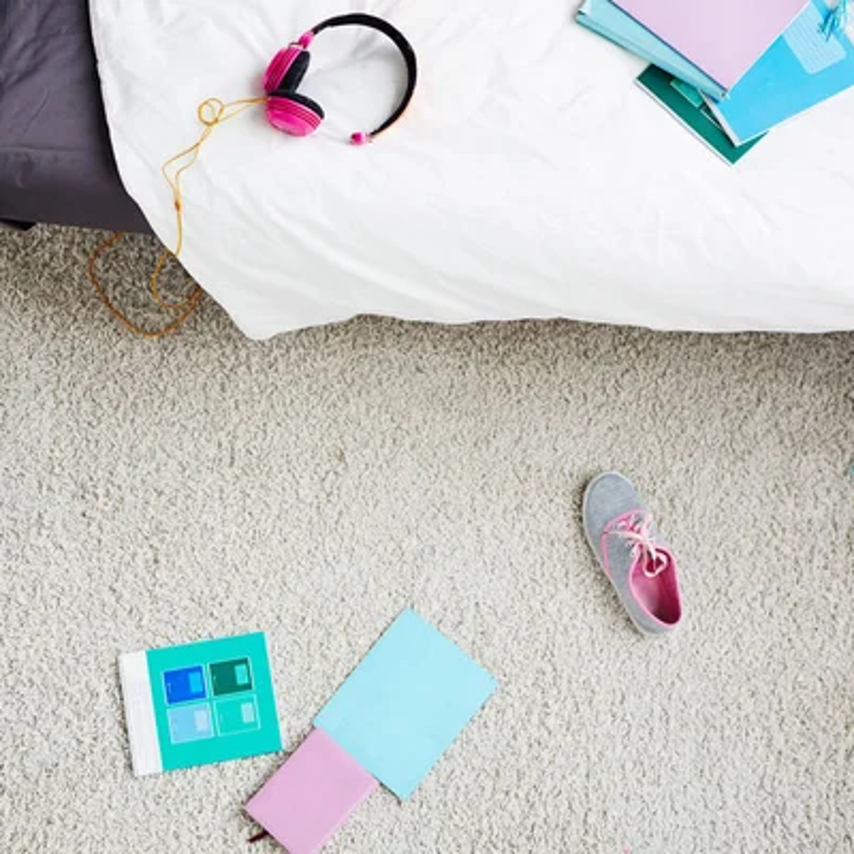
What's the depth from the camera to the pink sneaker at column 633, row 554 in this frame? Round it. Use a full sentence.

The distance from the camera to the pink sneaker at column 633, row 554 is 2.45m.

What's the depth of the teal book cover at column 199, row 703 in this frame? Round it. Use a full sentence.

The distance from the camera to the teal book cover at column 199, row 703 is 2.39m.

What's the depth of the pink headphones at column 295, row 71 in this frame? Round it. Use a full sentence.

The distance from the camera to the pink headphones at column 295, row 71 is 2.10m.

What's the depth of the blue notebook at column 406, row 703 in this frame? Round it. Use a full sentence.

The distance from the camera to the blue notebook at column 406, row 703 is 2.41m.

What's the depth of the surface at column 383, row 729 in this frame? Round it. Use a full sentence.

The distance from the camera to the surface at column 383, row 729 is 2.40m.

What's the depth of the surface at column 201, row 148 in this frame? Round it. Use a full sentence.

The distance from the camera to the surface at column 201, row 148 is 2.12m.

